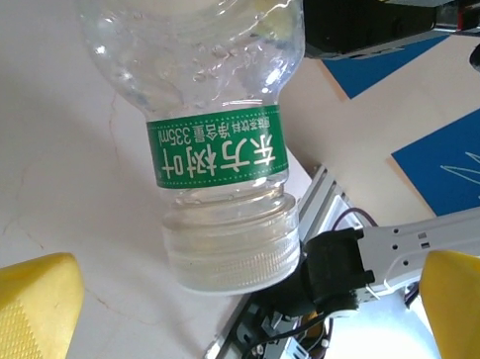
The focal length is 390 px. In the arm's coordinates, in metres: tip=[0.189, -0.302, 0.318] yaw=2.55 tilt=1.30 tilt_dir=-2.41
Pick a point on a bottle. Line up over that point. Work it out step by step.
Bottle: at (189, 2)
Going straight down, the gripper lands: below the image
Gap right in the image ≈ -0.041 m
Gap up in the image ≈ 0.046 m
Image right, in the arm's axes = (cos(yaw), sin(yaw)) = (cos(2.55), sin(2.55)) = (-0.830, 0.558)
Image up, in the arm's axes = (-sin(yaw), cos(yaw)) = (-0.558, -0.830)
Move = gap right × image right + gap up × image up = -0.041 × (-0.830, 0.558) + 0.046 × (-0.558, -0.830) = (0.008, -0.061) m
New position = tip + move = (0.189, -0.302) + (0.008, -0.061) = (0.197, -0.363) m
Distance to move = √(0.008² + (-0.061)²) = 0.062 m
Lined up already (within 0.02 m)? 0.062 ≥ 0.02, so no
